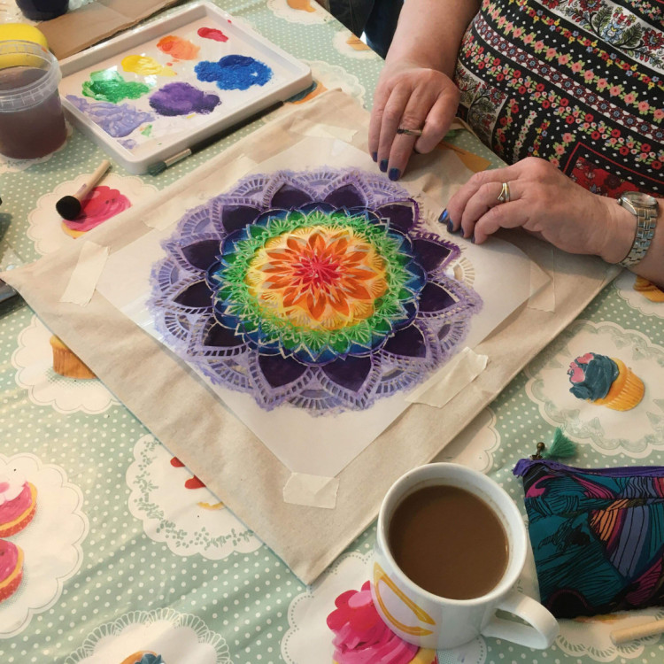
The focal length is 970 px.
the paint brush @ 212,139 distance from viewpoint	92.6 centimeters.
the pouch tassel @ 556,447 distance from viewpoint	71.0 centimeters.
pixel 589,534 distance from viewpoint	65.2 centimeters.
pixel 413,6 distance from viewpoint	96.9 centimeters.
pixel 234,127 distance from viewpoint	93.8 centimeters.
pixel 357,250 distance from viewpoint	81.0 centimeters.
